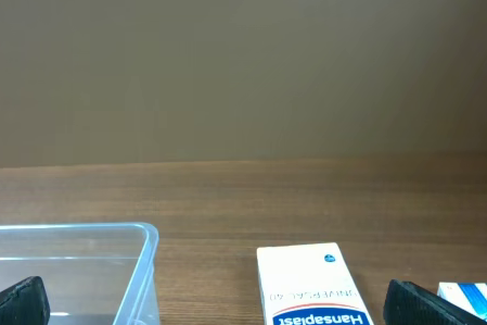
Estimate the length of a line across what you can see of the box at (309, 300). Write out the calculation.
Physical size ≈ 8.0 cm
Opposite edges: (262, 306), (359, 295)
Size in pixels = √((359 - 262)² + (306 - 295)²) = 98 px
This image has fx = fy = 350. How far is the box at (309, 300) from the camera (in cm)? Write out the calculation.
Distance from the camera = focal length · physical size / size in pixels = 350 · 8.0 / 98 = 28.6 cm
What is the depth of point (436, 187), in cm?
50.9
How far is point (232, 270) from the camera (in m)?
0.380
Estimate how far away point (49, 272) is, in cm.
31.4
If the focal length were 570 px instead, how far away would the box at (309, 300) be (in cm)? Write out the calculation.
Distance from the camera = focal length · physical size / size in pixels = 570 · 8.0 / 98 = 46.5 cm
